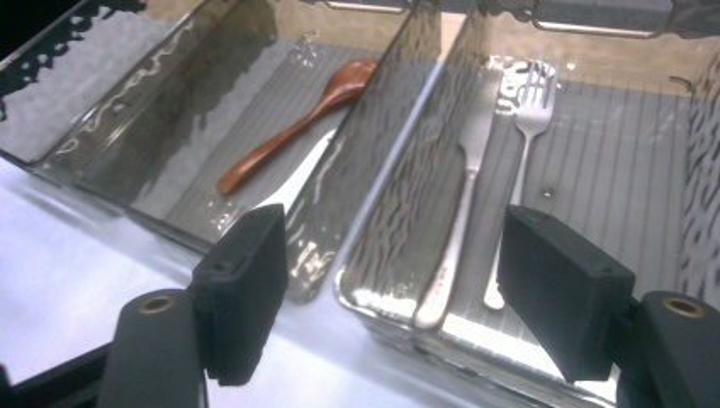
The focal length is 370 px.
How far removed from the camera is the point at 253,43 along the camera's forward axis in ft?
1.134

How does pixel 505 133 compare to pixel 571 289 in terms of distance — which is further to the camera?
pixel 505 133

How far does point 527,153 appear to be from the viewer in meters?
0.260

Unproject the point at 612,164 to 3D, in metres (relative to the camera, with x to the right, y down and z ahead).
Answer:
(0.170, -0.028, 0.246)

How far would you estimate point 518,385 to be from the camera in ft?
0.438

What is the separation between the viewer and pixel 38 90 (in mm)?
352

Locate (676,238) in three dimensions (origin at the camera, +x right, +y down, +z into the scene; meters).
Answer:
(0.186, 0.020, 0.214)

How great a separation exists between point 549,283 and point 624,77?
276 millimetres

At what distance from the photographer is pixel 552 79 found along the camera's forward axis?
292 millimetres

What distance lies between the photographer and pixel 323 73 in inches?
13.65

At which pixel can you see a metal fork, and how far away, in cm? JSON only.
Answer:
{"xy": [522, 170], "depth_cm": 25.4}

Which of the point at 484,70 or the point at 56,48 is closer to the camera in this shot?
the point at 484,70

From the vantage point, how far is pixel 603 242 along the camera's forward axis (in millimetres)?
221

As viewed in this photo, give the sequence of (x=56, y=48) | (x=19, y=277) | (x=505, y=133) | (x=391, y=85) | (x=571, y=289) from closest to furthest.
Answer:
(x=571, y=289) < (x=391, y=85) < (x=505, y=133) < (x=19, y=277) < (x=56, y=48)

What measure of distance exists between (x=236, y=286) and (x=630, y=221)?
9.69 inches

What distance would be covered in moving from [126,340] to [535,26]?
32.7 centimetres

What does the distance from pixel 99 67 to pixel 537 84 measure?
435 mm

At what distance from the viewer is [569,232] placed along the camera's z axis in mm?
83
